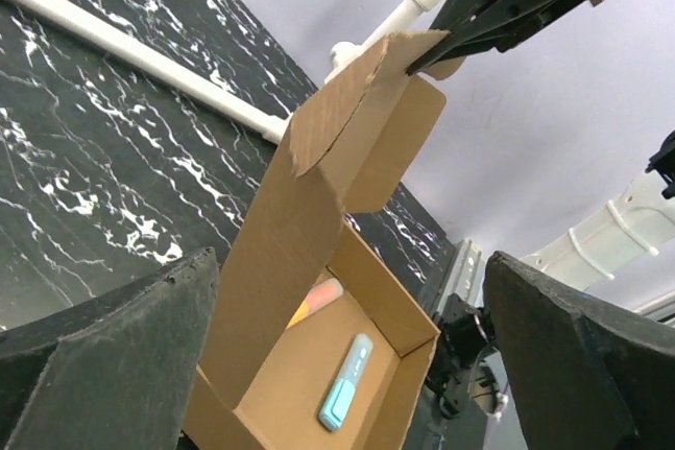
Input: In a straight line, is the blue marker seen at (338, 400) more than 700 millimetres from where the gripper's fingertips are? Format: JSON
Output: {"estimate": false}
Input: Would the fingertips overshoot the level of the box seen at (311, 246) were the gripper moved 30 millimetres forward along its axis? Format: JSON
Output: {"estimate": false}
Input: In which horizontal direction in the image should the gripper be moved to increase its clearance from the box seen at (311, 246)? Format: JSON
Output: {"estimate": "right"}
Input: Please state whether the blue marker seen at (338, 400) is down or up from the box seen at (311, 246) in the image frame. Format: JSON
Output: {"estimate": "down"}
